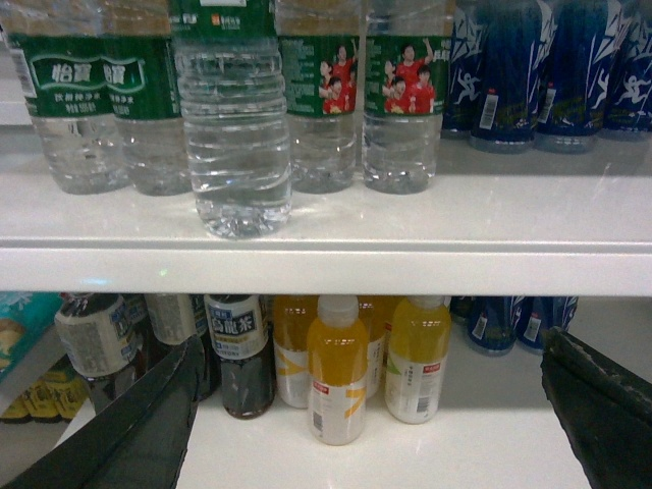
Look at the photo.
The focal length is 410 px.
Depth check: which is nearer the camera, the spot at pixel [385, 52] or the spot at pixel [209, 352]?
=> The spot at pixel [385, 52]
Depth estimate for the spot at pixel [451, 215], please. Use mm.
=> 302 millimetres
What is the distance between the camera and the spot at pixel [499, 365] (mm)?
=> 580 millimetres
